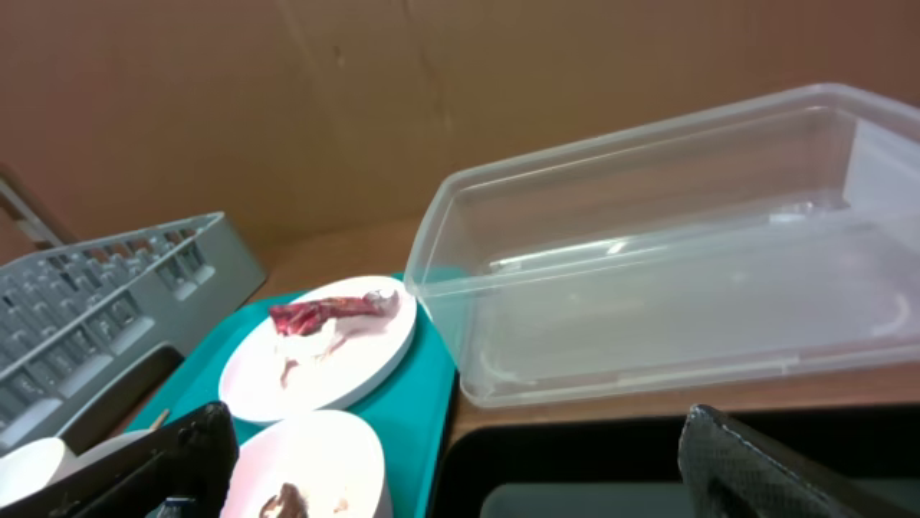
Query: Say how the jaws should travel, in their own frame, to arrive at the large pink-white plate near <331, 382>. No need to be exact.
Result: left by 4 in / down by 7 in / forward by 9 in
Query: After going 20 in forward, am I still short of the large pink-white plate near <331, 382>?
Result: nope
